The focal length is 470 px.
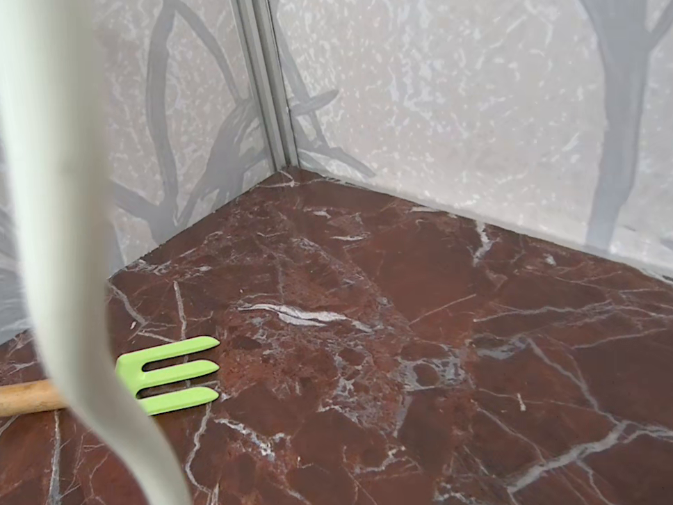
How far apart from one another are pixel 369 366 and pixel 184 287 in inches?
8.25

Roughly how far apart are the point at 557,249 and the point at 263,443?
0.283m

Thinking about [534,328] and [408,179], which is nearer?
[534,328]

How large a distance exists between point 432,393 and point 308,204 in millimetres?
279

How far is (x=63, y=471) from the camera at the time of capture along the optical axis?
0.304 m

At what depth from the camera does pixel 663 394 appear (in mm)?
303

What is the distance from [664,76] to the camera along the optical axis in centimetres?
35.4

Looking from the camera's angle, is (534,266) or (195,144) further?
(195,144)

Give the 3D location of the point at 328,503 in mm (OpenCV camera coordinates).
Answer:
(-6, 135, 270)

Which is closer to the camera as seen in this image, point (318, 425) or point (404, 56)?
point (318, 425)

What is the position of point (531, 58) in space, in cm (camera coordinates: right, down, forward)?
(15.3, -14.5, 40.3)

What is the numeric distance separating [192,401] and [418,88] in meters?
0.350

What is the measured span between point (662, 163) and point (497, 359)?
0.188 meters

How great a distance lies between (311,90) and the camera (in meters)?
0.582

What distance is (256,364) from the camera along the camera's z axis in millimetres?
360

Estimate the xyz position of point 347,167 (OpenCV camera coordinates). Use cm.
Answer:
(0.9, -10.1, 60.8)

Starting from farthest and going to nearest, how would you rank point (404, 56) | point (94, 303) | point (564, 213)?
point (404, 56) > point (564, 213) > point (94, 303)

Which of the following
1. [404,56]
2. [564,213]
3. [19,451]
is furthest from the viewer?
[404,56]

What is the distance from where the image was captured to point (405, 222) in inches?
18.93

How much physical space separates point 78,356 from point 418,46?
0.453 metres

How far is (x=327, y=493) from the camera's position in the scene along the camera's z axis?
10.83 inches

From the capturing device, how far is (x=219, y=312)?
1.357ft

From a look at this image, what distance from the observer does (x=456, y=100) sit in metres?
0.465
